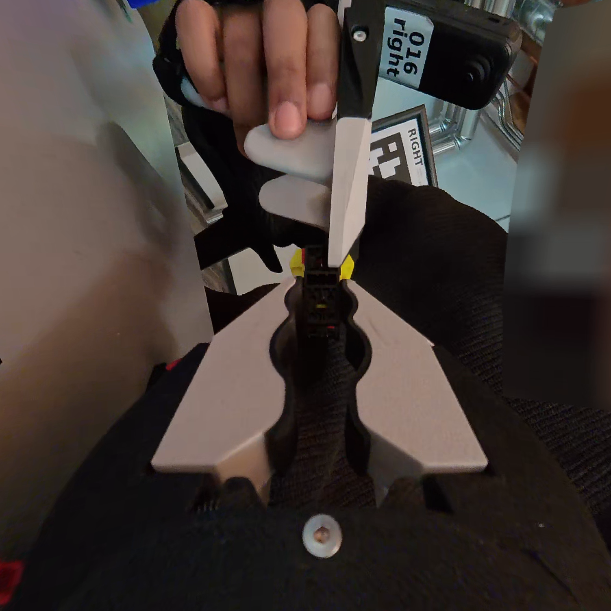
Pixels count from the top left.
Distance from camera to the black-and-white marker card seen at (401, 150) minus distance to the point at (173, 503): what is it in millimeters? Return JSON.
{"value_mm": 797}
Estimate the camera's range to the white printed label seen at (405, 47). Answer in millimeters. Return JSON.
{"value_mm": 199}
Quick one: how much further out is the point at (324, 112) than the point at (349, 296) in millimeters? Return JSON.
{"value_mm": 37}
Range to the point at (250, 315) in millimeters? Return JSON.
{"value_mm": 109}
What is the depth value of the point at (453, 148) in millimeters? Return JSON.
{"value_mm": 2961}
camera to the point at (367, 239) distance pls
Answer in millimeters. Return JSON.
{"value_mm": 381}
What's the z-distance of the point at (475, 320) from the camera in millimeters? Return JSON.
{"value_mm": 281}
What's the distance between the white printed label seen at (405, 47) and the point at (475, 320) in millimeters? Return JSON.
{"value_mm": 210}
